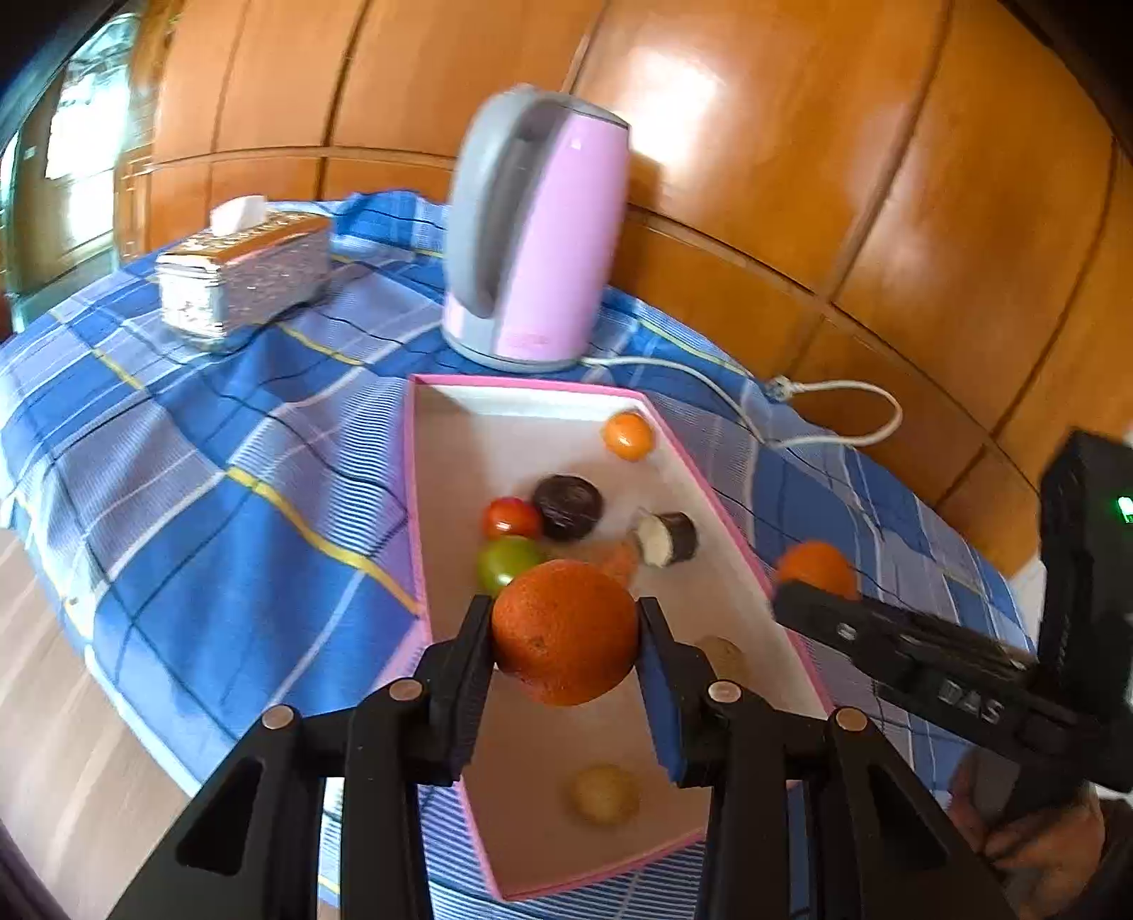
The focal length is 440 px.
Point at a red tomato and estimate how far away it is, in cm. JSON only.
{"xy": [509, 515], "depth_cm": 22.0}
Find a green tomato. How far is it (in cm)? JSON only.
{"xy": [505, 557], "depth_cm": 19.4}
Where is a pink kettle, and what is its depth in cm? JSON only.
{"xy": [537, 206], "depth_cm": 26.5}
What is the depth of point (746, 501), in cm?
34.3
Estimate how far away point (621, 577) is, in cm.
21.9
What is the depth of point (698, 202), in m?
0.41
